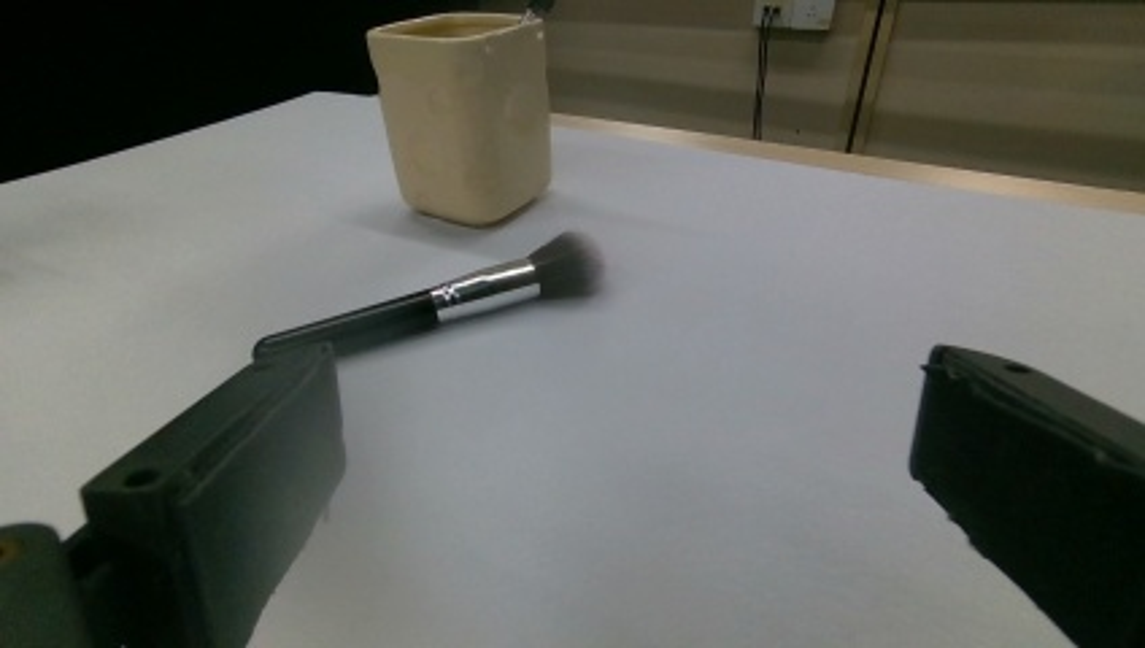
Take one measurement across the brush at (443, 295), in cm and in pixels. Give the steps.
Real size: about 15.6 cm
Opposite edges: (264, 337), (598, 259)
Size in the image = sqrt((598 - 264)^2 + (337 - 259)^2) = 343 px
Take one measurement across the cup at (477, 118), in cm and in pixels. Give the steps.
Real size: about 9.4 cm
Opposite edges: (386, 124), (546, 114)
Size in the image = sqrt((546 - 386)^2 + (124 - 114)^2) = 160 px
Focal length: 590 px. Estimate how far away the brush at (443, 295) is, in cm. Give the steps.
Distance = focal length * real size / size in the image = 590 * 15.6 / 343 = 26.8 cm
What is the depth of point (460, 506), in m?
0.194
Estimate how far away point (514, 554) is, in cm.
17.9
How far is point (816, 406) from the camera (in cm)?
22.3
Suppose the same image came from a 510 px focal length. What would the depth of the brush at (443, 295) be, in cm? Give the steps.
Distance = focal length * real size / size in the image = 510 * 15.6 / 343 = 23.2 cm
